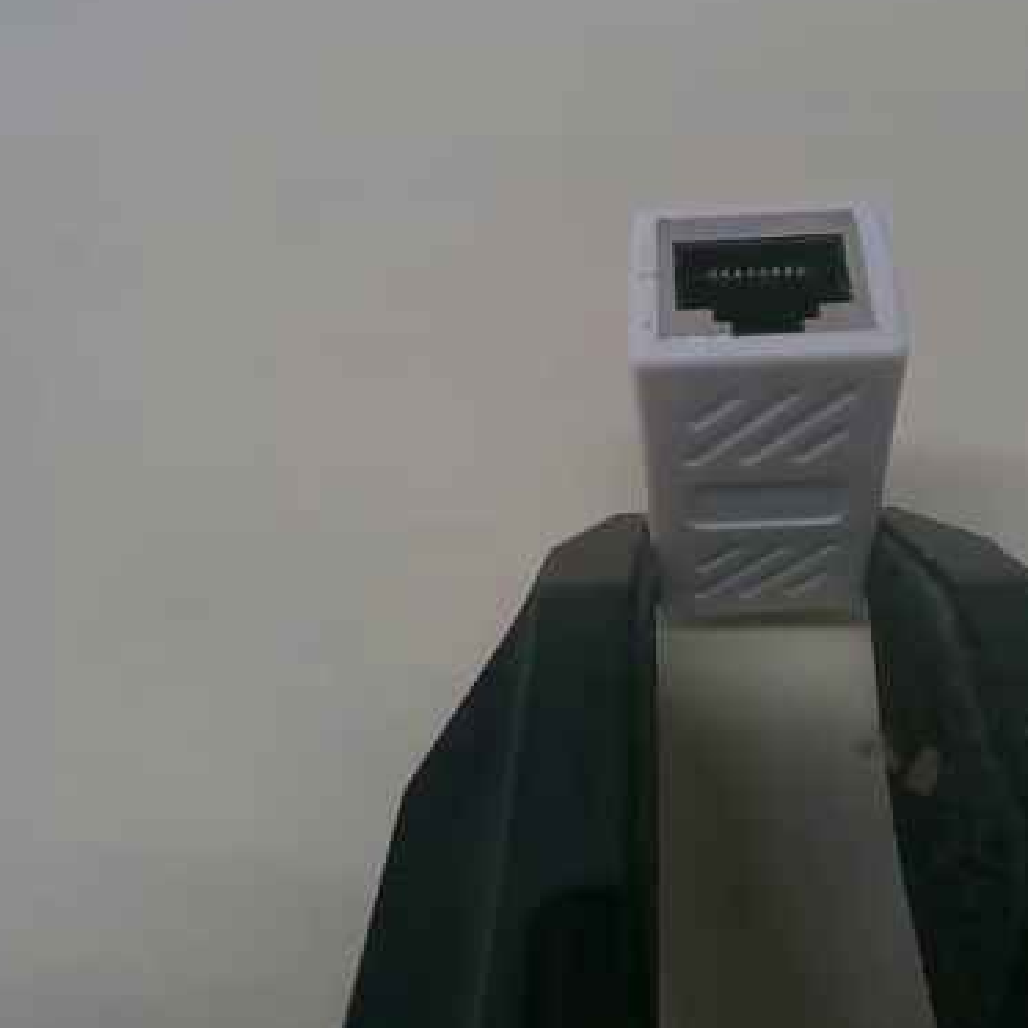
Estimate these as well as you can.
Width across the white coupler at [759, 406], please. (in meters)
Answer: 0.020 m or so.
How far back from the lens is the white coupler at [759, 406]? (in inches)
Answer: I'd estimate 3.3 in.
